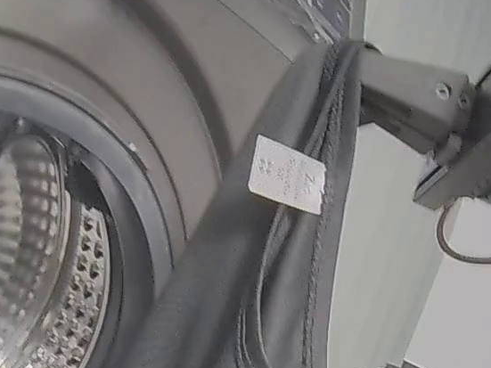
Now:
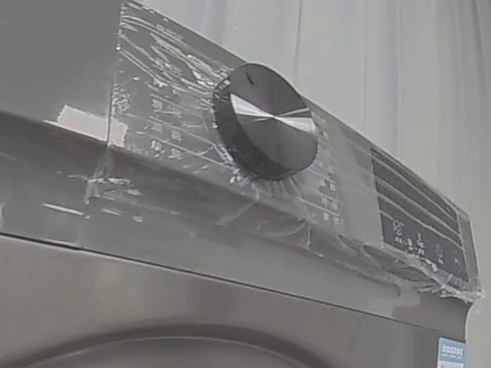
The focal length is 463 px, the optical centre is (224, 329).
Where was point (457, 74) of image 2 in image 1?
out of view
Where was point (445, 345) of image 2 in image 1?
hidden
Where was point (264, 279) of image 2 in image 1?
out of view
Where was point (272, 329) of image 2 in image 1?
out of view
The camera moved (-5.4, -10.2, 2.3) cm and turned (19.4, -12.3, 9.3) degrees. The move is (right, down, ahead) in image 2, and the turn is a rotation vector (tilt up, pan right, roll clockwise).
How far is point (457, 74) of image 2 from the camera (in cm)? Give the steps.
In image 1: out of view, so can't triangulate
Estimated depth ≈ 140.5 cm
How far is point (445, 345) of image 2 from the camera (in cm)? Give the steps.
In image 1: hidden, so can't triangulate
Estimated depth ≈ 36.9 cm
